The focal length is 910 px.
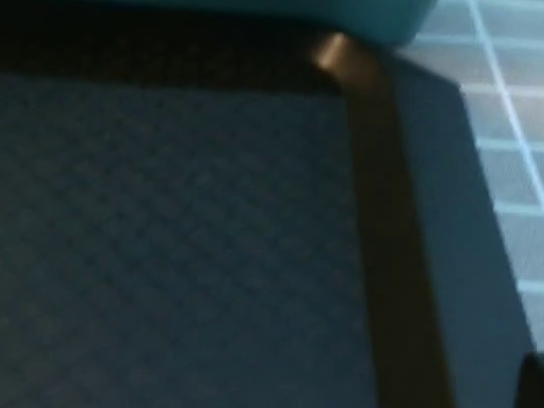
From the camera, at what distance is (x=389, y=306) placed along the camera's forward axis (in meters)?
0.282

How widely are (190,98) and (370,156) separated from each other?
7.8 centimetres

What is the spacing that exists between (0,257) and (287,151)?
0.113 meters

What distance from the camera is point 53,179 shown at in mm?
320

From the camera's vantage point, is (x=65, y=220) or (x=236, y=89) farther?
(x=236, y=89)

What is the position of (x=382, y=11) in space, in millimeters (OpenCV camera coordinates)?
(48, -84, 398)

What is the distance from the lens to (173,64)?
381mm

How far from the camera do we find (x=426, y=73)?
34.5cm

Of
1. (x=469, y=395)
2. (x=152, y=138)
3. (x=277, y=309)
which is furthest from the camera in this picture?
(x=152, y=138)

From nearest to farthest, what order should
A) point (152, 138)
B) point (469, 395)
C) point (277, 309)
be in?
point (469, 395) < point (277, 309) < point (152, 138)

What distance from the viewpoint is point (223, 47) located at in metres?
0.388

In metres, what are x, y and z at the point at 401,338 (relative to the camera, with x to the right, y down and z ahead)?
(0.037, 0.039, 0.268)

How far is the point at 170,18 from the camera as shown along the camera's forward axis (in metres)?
0.389

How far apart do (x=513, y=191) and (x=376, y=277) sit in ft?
0.263

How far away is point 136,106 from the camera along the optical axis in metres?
0.356

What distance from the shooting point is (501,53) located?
420 millimetres

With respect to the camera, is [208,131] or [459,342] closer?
[459,342]

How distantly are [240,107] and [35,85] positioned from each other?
8.2 centimetres

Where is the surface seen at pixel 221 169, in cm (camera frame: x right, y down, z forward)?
(-1.9, -1.3, 33.5)

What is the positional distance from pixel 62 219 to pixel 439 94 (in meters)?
0.142

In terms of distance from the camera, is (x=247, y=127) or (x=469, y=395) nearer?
(x=469, y=395)

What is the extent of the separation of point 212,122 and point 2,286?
4.31 inches

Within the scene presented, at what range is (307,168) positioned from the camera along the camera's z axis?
340mm
